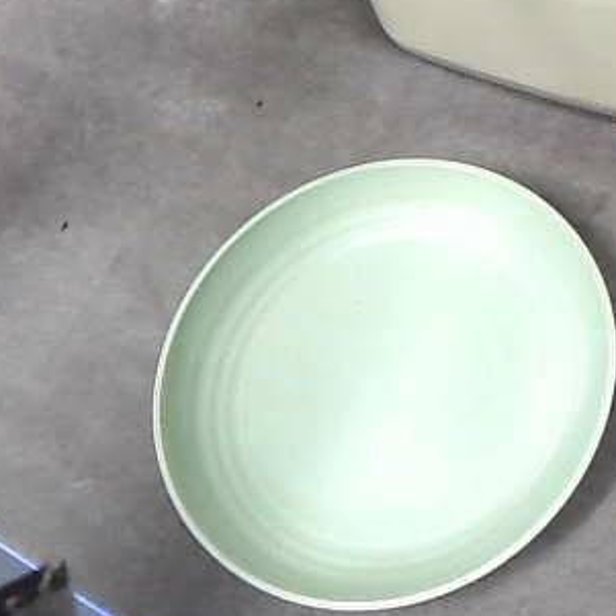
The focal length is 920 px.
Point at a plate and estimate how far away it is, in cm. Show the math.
Location: (387, 379)
Edges: (213, 556), (558, 212)
Apparent size = √((558 - 213)² + (556 - 212)²) = 487 px
Real size ≈ 19.6 cm
Depth = focal length × real size / apparent size = 920 × 19.6 / 487 = 37.0 cm
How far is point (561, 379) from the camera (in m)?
0.36
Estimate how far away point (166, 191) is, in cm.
47.8
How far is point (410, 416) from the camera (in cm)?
38.3
